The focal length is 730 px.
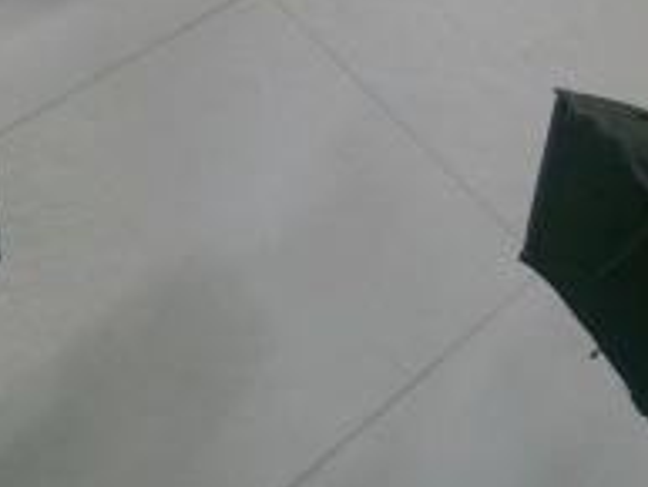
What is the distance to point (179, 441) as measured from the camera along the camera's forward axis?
0.14m

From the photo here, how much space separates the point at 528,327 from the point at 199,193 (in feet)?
0.24

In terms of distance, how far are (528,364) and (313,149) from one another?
6.3 cm

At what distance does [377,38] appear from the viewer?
179 millimetres

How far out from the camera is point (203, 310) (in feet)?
0.48

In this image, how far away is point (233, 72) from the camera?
169 millimetres

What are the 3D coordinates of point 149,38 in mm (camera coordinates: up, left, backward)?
(49, 42, -168)

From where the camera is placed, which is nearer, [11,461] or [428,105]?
[11,461]

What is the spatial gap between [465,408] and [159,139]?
0.08m

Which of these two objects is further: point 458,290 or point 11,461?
point 458,290

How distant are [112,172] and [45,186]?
0.01m

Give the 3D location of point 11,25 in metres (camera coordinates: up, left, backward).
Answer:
(0.052, 0.075, -0.164)

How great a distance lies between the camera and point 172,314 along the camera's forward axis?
0.475 ft

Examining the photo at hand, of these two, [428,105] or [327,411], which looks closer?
[327,411]

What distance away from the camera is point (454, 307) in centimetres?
15.5

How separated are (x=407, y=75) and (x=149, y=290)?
0.08 metres

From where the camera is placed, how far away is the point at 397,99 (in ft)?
0.57

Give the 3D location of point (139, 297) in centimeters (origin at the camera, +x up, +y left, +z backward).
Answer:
(-1.1, 3.8, -14.5)

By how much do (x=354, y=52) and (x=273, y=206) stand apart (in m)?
0.05

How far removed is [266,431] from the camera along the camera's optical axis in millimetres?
140

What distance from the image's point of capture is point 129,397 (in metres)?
0.14
